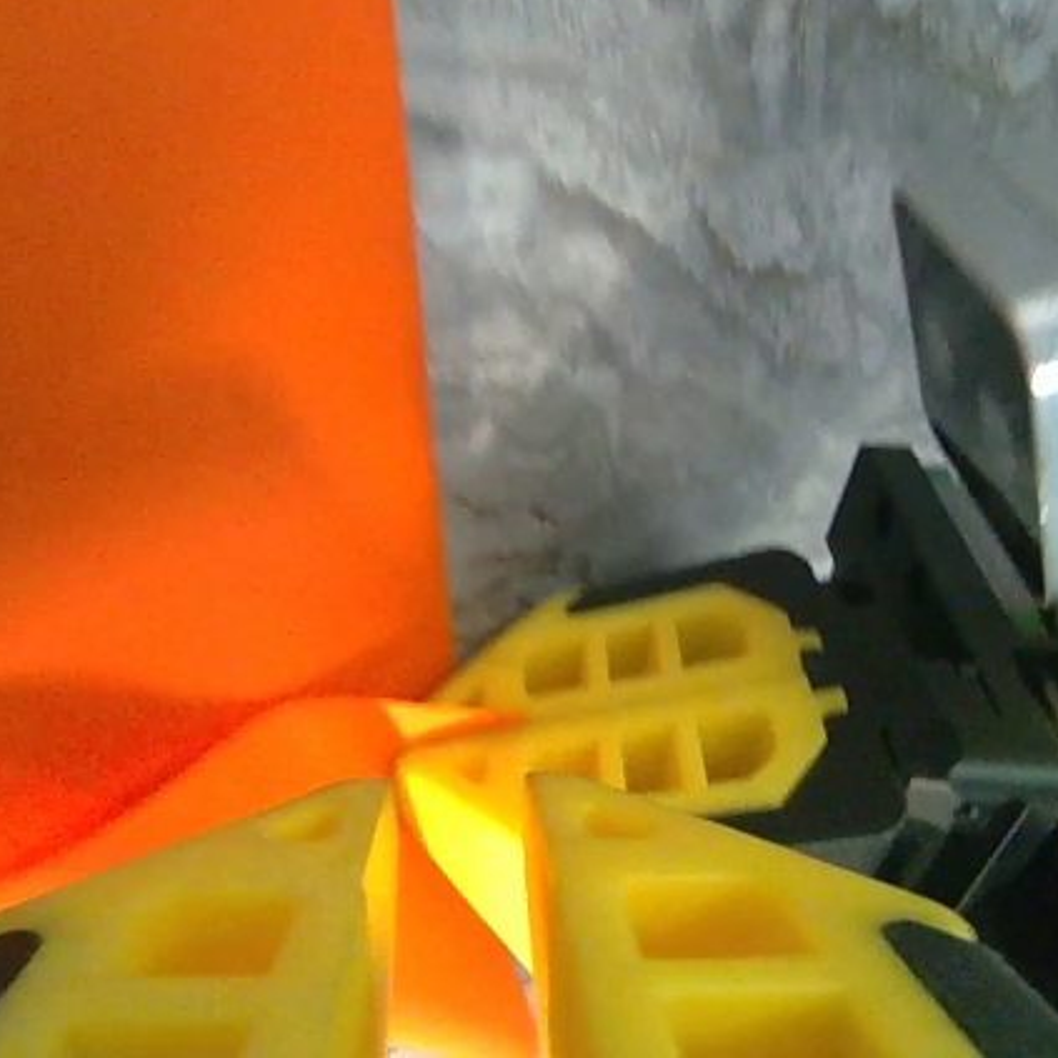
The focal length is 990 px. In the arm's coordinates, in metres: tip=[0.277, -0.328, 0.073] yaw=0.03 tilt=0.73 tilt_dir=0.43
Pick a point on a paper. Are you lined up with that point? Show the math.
Paper: at (31, 358)
Spot straight below the gripper: (198, 655)
Error right in the image ≈ -0.019 m
Error up in the image ≈ 0.043 m
Image right, in the arm's axes = (cos(yaw), sin(yaw)) = (cos(0.03), sin(0.03)) = (1.000, 0.030)
Image up, in the arm's axes = (-sin(yaw), cos(yaw)) = (-0.030, 1.000)
Move = error right × image right + error up × image up = -0.019 × (1.000, 0.030) + 0.043 × (-0.030, 1.000) = (-0.020, 0.042) m
New position = tip + move = (0.277, -0.328) + (-0.020, 0.042) = (0.257, -0.286) m
Length of the move = √((-0.020)² + 0.042²) = 0.047 m
Lined up (within 0.02 m)? 0.047 ≥ 0.02, so no
